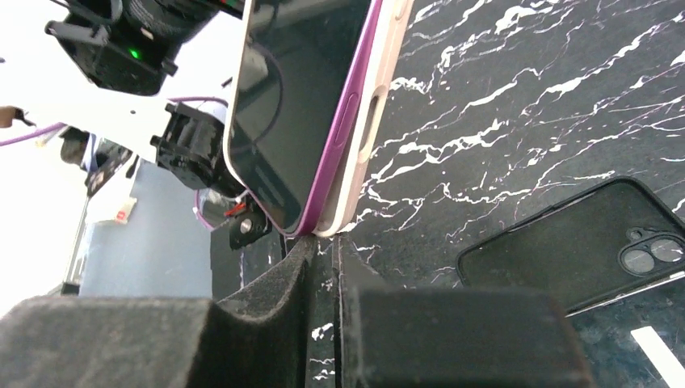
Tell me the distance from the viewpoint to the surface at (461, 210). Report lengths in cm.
33.1 cm
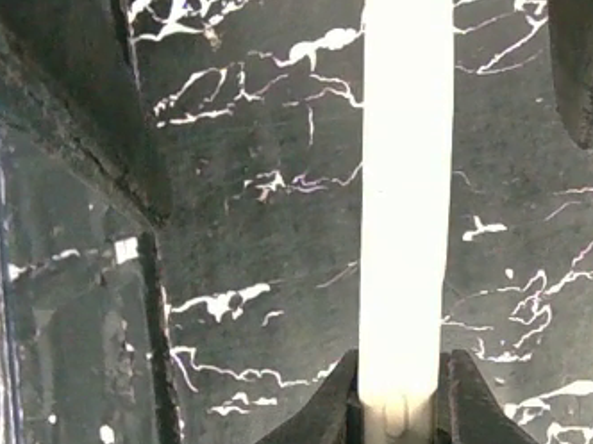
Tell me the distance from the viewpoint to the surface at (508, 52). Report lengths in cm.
29.5 cm
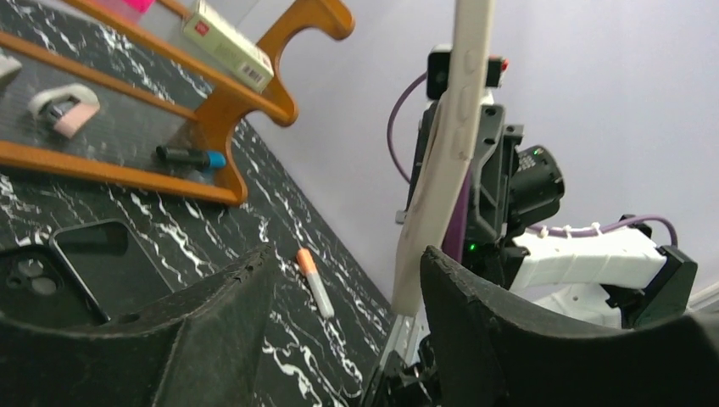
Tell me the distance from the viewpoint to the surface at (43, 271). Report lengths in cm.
28.3 cm
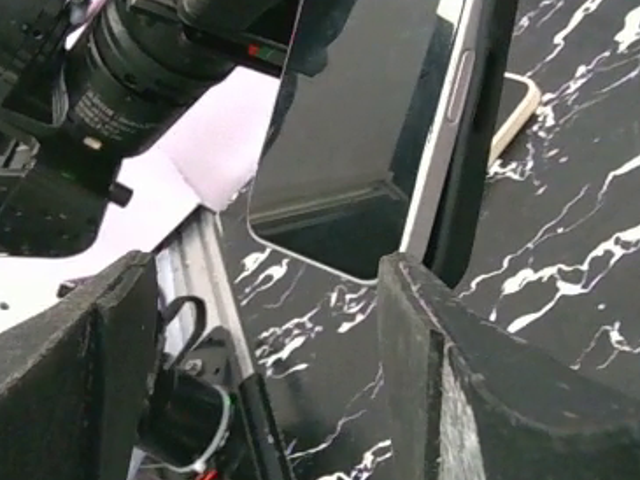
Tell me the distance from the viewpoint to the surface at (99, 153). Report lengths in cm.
33.7 cm
